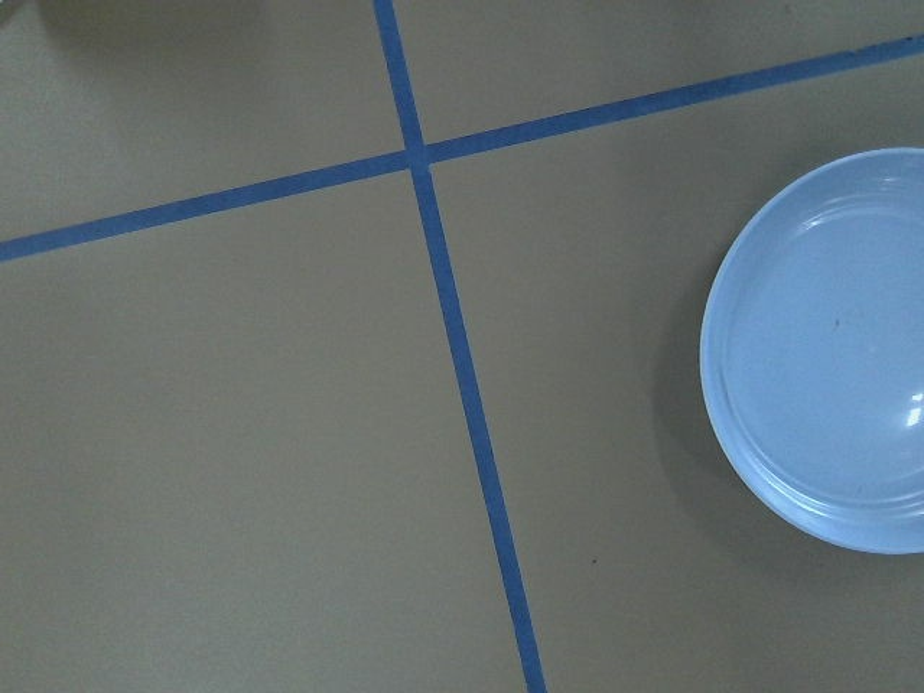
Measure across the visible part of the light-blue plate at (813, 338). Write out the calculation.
Physical span ≈ 18.1 cm
Edge pixels: (812, 172), (812, 533)
Span in pixels = 533 − 172 = 361 px
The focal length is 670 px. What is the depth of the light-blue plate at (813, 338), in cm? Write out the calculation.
Distance from the camera = focal length × physical span / span in pixels = 670 × 18.1 / 361 = 33.6 cm
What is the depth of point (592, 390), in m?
0.357
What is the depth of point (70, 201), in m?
0.351
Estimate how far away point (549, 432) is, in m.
0.358
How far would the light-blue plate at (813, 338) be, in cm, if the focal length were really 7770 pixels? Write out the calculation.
Distance from the camera = focal length × physical span / span in pixels = 7770 × 18.1 / 361 = 389.6 cm
